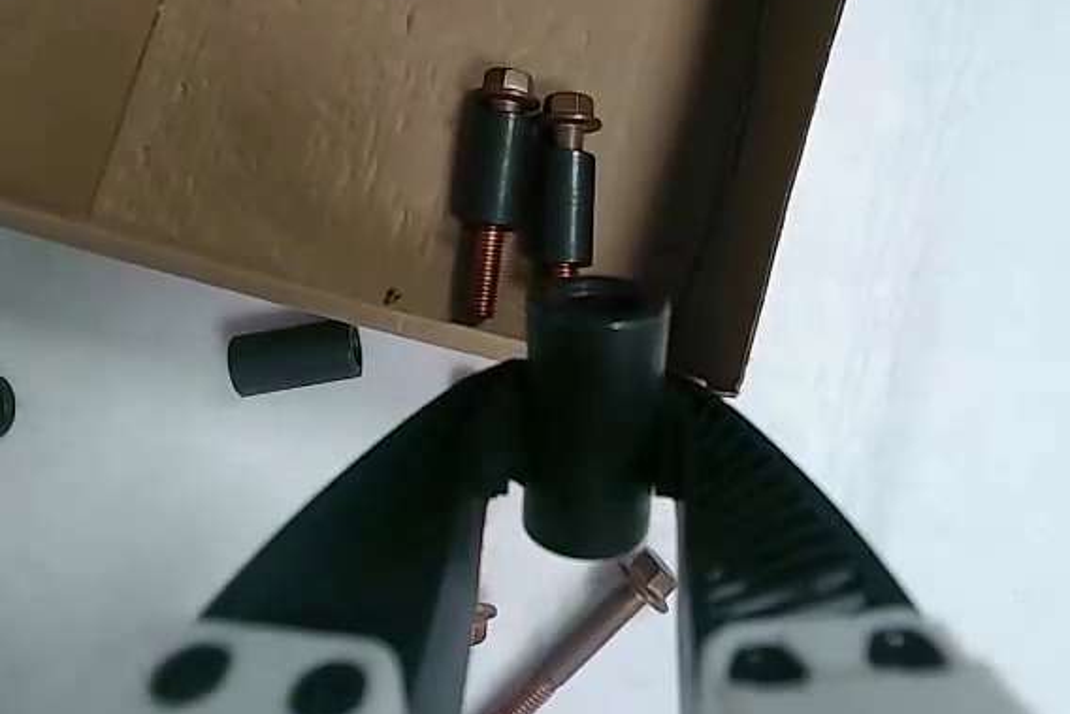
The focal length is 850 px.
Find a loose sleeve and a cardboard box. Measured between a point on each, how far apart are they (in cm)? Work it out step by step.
Loose sleeve: pixel (292, 362), depth ≈ 23.7 cm
Cardboard box: pixel (264, 104), depth ≈ 25.8 cm
Gap in the image plane ≈ 7.8 cm
Depth gap = 25.8 − 23.7 = 2.1 cm
Total distance = √(gap in the image plane² + depth gap²) = √(7.8² + 2.1²) = 8.1 cm
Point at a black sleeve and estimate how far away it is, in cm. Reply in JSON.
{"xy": [594, 366], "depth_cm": 12.3}
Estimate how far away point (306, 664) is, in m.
0.076
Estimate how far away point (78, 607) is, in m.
0.237
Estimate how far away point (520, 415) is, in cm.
13.4
